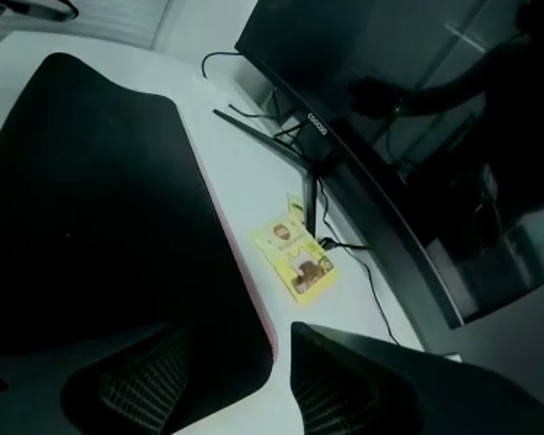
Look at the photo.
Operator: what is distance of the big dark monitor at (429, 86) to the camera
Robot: 195 mm
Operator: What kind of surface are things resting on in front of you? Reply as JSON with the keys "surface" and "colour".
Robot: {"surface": "desk", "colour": "white"}
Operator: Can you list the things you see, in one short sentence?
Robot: I see a monitor on a stand, a black mat, a small yellow packet or card, and some dark cables.
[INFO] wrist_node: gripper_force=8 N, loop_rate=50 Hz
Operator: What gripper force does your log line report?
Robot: 8 N
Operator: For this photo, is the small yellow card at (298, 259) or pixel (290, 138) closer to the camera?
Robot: The small yellow card at (298, 259)
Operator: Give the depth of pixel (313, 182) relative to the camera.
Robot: 387 mm
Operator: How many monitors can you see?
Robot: Just one monitor.
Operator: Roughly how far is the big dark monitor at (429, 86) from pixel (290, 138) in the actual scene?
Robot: 294 mm
